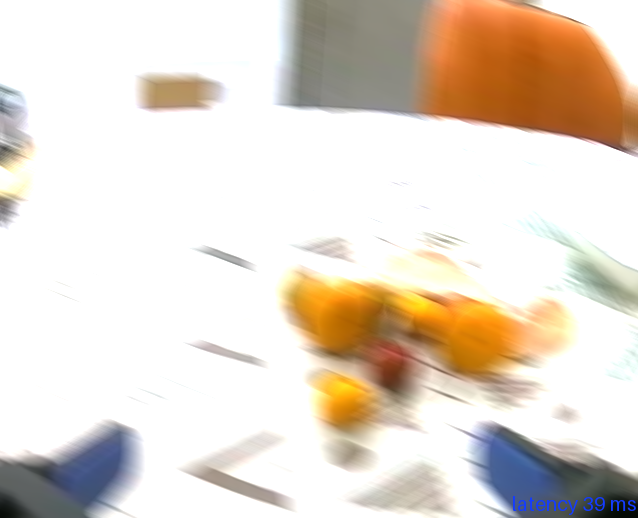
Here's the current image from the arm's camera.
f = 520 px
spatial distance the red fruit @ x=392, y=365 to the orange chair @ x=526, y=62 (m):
0.822
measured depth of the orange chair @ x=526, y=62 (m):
0.868
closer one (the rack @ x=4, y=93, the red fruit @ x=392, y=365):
red fruit
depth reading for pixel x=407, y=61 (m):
1.735
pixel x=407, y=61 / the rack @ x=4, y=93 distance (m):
1.450
